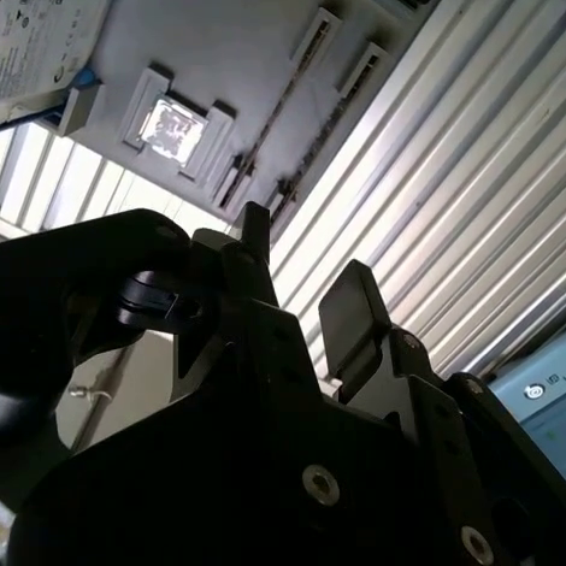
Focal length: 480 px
How far is the square silver processor seen at x=171, y=131 from where the picture was taken?
=> Looks like 31.9 centimeters.
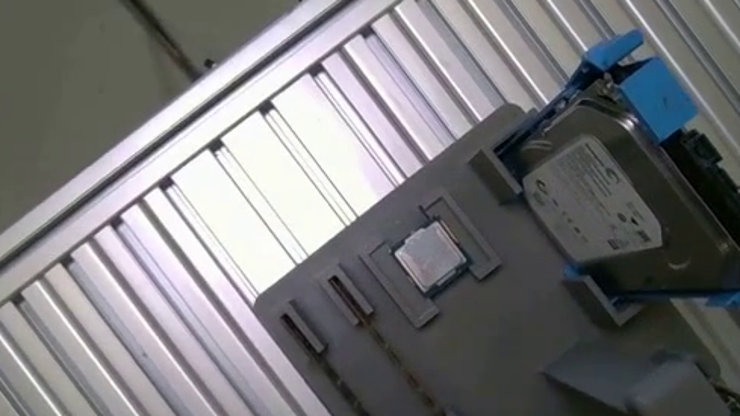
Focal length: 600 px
How far is the square silver processor from where the picture was taken?
=> Looks like 35.5 centimeters.
